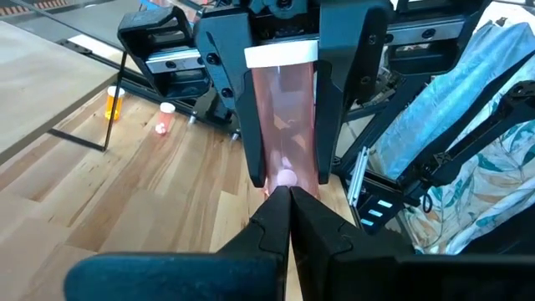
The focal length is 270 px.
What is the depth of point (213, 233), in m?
0.414
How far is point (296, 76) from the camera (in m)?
0.127
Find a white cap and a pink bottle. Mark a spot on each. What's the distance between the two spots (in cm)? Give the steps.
White cap: at (296, 53), depth ≈ 12.3 cm
Pink bottle: at (281, 61), depth ≈ 12.2 cm
Offset across the image ≈ 0.8 cm
Depth offset = 12.3 − 12.2 = 0.1 cm
Straight-line distance = √(offset across the image² + depth offset²) = √(0.8² + 0.1²) = 0.8 cm
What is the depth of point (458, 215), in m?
2.226
